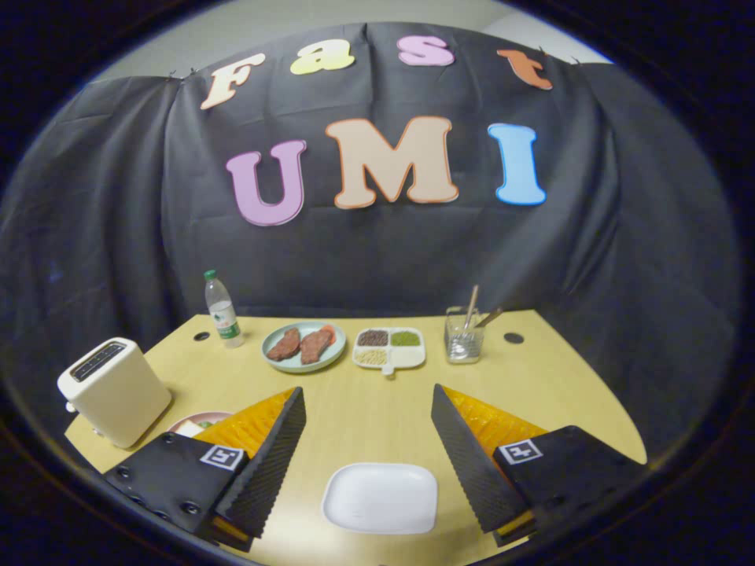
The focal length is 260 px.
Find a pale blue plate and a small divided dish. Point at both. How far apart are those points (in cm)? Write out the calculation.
Pale blue plate: pixel (307, 327), depth ≈ 67.7 cm
Small divided dish: pixel (384, 356), depth ≈ 54.2 cm
Difference across the image ≈ 20.8 cm
Depth difference = 67.7 - 54.2 = 13.5 cm
Total distance = sqrt(difference across the image^2 + depth difference^2) = sqrt(20.8^2 + 13.5^2) = 24.8 cm
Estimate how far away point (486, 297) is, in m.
0.729
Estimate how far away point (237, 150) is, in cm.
59.6
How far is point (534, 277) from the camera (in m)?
0.673
